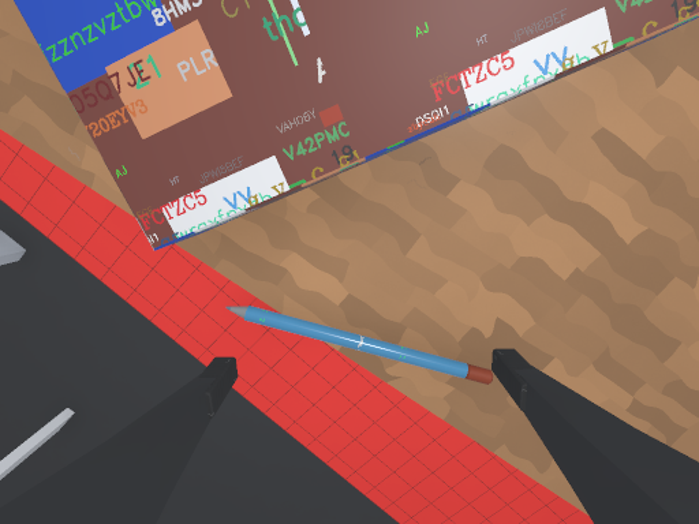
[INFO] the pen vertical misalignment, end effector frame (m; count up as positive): +0.003
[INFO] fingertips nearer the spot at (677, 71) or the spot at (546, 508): spot at (546, 508)
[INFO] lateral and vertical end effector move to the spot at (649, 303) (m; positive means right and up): [+0.131, +0.022]
